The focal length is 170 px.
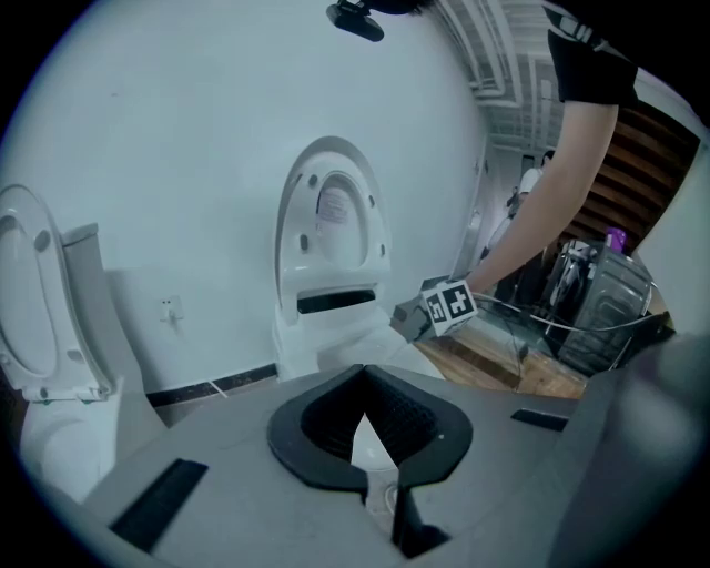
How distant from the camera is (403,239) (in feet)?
3.276

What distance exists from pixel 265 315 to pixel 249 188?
43.5 cm

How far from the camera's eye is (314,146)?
408 mm

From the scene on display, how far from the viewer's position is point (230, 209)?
377mm

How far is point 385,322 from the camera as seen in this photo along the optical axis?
63.3 centimetres

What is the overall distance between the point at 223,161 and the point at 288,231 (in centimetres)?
29.3

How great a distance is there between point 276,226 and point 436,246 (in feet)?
4.213

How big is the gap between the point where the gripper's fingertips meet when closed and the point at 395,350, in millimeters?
489

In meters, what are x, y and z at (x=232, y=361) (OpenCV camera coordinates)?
(-0.508, 0.306, 0.527)

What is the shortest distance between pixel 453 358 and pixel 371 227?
3.276ft

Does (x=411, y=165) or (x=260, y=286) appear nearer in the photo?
(x=260, y=286)

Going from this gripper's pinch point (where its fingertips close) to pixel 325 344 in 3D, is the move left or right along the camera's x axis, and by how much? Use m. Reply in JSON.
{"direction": "left", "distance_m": 0.110}

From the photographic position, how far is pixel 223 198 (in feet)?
1.157

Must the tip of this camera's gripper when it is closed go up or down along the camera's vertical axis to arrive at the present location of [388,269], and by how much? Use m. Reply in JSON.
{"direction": "up", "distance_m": 0.106}

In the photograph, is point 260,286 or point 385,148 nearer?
point 260,286

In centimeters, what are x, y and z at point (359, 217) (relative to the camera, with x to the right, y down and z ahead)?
(-0.6, -22.6, 55.5)

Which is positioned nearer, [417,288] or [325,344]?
[325,344]

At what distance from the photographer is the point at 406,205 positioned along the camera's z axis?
2.977ft

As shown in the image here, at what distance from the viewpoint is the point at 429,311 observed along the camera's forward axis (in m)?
0.298

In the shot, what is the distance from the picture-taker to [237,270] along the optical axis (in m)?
0.454

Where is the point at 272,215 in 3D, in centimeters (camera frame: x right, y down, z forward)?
(-27.8, -21.1, 46.5)

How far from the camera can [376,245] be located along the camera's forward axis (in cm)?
56.5

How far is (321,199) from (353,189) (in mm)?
118

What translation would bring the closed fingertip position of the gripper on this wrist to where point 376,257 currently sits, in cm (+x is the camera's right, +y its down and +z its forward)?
(4.3, -14.1, 45.7)

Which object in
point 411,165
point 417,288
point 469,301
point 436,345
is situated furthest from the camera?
point 417,288

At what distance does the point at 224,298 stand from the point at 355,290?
435 millimetres

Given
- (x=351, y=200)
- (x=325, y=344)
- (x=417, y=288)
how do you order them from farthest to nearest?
(x=417, y=288)
(x=351, y=200)
(x=325, y=344)
